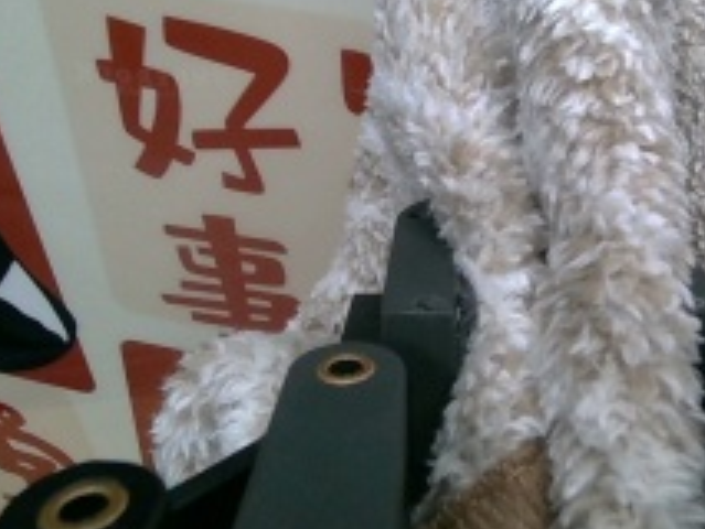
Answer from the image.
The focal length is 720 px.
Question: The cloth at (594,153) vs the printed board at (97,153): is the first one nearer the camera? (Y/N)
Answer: Y.

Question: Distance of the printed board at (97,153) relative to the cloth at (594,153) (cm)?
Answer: 14.4 centimeters.

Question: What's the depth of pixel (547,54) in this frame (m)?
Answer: 0.080 meters.

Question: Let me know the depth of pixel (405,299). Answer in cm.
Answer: 8.2 centimeters.

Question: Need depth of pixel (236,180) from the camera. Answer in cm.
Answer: 17.7 centimeters.

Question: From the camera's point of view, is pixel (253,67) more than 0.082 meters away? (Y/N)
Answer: Y.

